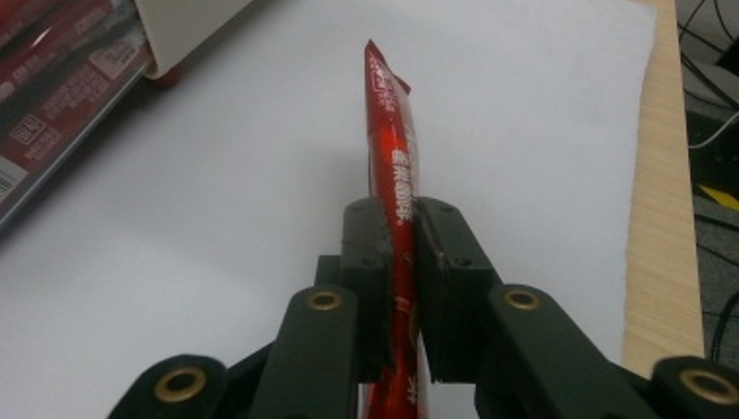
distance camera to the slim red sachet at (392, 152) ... 12 centimetres
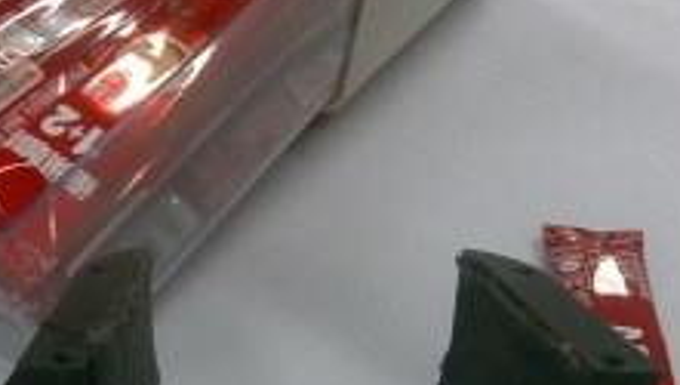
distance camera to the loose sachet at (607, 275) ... 18 centimetres
